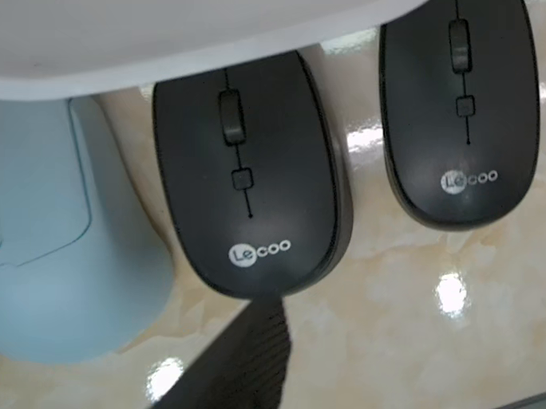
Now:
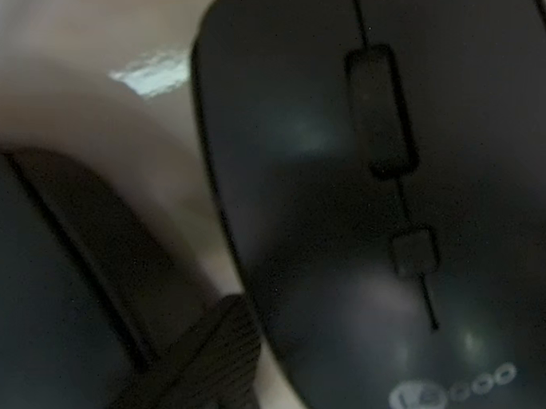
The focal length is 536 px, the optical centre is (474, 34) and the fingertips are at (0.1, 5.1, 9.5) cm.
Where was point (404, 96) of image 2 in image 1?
[470, 41]
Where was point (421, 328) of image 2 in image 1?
[462, 143]
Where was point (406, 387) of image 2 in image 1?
[450, 174]
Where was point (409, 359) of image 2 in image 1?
[454, 159]
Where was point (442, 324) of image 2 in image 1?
[471, 142]
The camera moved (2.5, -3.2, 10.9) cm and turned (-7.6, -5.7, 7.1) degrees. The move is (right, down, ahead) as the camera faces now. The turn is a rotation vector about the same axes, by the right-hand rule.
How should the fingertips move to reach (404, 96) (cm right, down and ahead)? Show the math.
Match in image 1: (470, 41)
Lens distortion: small
With the camera's turn undone = (470, 41) rotated by (7.6, 5.7, -7.1) degrees = (520, -33)
Shift in y = -33 - 96 = -129 px
Pixels from centre = -33 - 34 = -67 px
Depth = (focal length * move down - pixels from centre * move ahead) / shift = (536 * (-3.2) - (-67) * 10.9) / (-129) = (-1715.2 - (-730.3)) / (-129) = -984.9 / (-129) = 7.6 cm
Right of the camera = (x - centre x) * depth / focal length = (404 - 474) * 7.6 / 536 = -1.0 cm
Down from the camera = (y - centre y) * depth / focal length = (96 - 34) * 7.6 / 536 = 0.9 cm
From the fingertips = (right, down, depth) - fingertips = (-1.0, 0.9, 7.6) - (0.1, 5.1, 9.5) = (-1.1, -4.2, -1.9) cm
Between the fingers? no
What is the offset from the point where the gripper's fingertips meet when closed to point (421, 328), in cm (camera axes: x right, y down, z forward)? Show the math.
Match in image 1: (462, 143)
Lens distortion: small
With the camera's turn undone = (462, 143) rotated by (7.6, 5.7, -7.1) degrees = (524, 68)
Shift in y = 68 - 328 = -260 px
Pixels from centre = 68 - 34 = 34 px
Depth = (focal length * move down - pixels from centre * move ahead) / shift = (536 * (-3.2) - 34 * 10.9) / (-260) = (-1715.2 - 370.6) / (-260) = -2085.8 / (-260) = 8.0 cm
Right of the camera: about -0.8 cm
Down from the camera: about 4.1 cm
From the fingertips = (right, down, depth) - fingertips = (-0.8, 4.1, 8.0) - (0.1, 5.1, 9.5) = (-0.9, -1.0, -1.5) cm
Between the fingers? maybe
